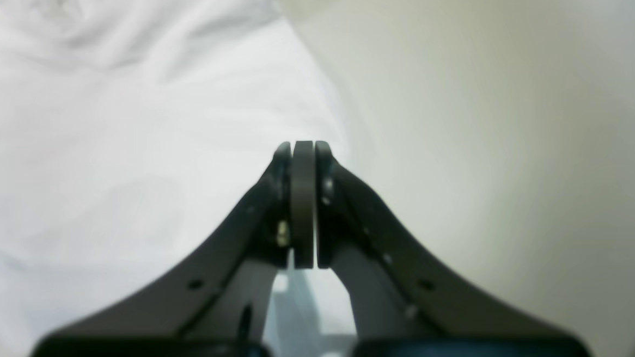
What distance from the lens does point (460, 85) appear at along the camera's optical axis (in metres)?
0.27

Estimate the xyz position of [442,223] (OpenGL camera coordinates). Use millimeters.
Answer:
(107, -38, -250)

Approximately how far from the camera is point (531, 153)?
27.4cm

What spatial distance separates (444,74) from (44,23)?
1.034 feet

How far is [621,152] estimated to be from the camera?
0.29m

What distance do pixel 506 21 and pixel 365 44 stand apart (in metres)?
0.15

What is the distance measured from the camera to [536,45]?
29.3 cm

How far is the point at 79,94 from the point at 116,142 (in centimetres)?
4.2

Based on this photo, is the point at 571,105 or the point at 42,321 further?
the point at 571,105

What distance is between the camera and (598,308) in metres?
0.26

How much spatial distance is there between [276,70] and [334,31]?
0.06 metres

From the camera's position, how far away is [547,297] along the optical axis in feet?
0.84

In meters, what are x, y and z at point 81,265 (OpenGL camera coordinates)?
(-0.157, -0.058, -0.204)

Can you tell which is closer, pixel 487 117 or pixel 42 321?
pixel 42 321

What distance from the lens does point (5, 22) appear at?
213 mm

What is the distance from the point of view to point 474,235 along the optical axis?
0.25 metres

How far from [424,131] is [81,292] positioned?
282 mm

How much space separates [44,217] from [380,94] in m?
0.26

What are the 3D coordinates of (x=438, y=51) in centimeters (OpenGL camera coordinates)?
(11.2, 11.8, -27.2)

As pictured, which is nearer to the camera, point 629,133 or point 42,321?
point 42,321

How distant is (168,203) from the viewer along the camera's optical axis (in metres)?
0.22
